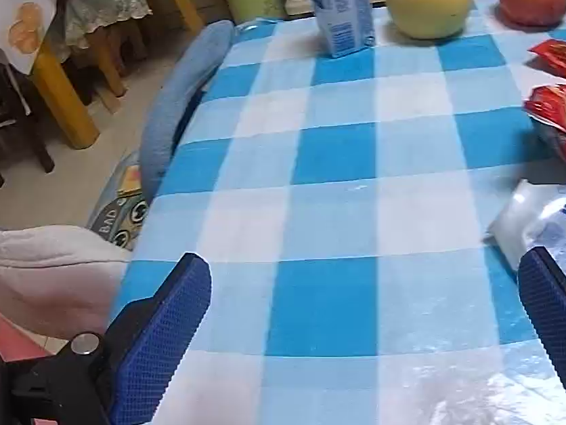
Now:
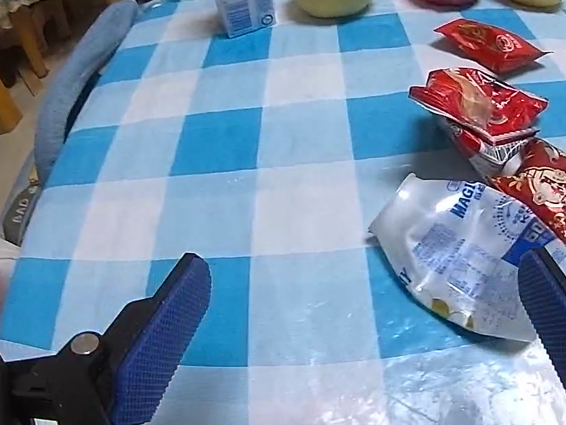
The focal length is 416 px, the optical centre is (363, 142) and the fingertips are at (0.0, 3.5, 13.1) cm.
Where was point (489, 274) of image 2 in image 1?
out of view
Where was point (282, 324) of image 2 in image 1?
[409, 316]
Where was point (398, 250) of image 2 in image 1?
[516, 247]
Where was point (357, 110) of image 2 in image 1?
[465, 125]
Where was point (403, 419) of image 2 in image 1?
[520, 400]
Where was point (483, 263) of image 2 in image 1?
out of view
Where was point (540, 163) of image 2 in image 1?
out of view
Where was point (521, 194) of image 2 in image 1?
out of view
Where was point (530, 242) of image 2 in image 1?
out of view
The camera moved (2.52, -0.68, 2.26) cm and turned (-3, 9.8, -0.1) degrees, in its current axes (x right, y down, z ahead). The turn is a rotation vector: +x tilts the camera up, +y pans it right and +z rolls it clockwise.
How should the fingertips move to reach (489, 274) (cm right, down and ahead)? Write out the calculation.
In image 1: out of view, so can't triangulate
Estimated depth ≈ 16.2 cm
Right of the camera ≈ 5.3 cm
Down from the camera ≈ 5.5 cm
Offset = (right, down, depth) − fingertips = (5.3, 5.5, 16.2) − (0.0, 3.5, 13.1) = (5.3, 2.0, 3.1) cm
Would the fingertips close on that exact spot? no
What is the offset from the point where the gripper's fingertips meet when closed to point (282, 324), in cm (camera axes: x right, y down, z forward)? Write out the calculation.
In image 1: (409, 316)
Lens distortion: too large to triangulate
Estimated depth ≈ 16.8 cm
Right of the camera ≈ -3.6 cm
Down from the camera ≈ 8.0 cm
Offset = (right, down, depth) − fingertips = (-3.6, 8.0, 16.8) − (0.0, 3.5, 13.1) = (-3.6, 4.5, 3.7) cm
Would the fingertips close on that exact spot? no
